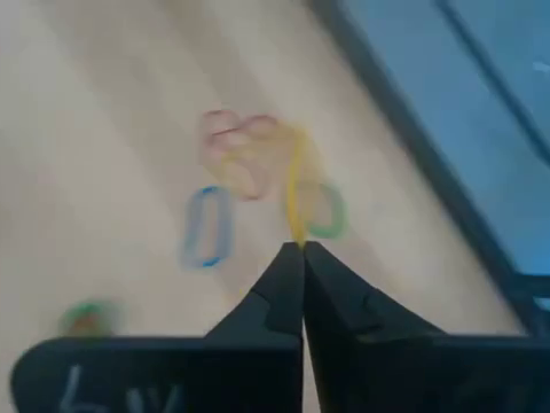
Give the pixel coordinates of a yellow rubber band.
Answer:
(293, 196)

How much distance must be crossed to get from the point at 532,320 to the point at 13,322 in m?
0.496

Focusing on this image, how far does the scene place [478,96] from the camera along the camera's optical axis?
0.502 m

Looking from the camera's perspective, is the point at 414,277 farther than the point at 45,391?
Yes

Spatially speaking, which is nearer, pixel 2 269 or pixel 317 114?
pixel 2 269

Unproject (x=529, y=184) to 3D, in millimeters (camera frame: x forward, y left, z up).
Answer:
(503, -334, 29)

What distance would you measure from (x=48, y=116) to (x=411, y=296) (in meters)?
0.377

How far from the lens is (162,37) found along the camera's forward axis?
343 millimetres

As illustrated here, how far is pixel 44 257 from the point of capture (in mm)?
284

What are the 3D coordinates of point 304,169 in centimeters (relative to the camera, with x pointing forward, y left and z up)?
(36.7, -2.8, 3.7)

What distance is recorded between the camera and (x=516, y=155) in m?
0.505

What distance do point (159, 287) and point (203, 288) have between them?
3.7 cm

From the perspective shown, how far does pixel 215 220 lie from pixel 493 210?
0.315m

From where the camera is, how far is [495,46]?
552mm

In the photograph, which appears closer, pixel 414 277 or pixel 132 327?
pixel 132 327

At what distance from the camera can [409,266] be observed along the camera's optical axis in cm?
38.6

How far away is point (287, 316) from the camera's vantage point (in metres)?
0.067

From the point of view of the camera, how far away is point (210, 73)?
13.86 inches
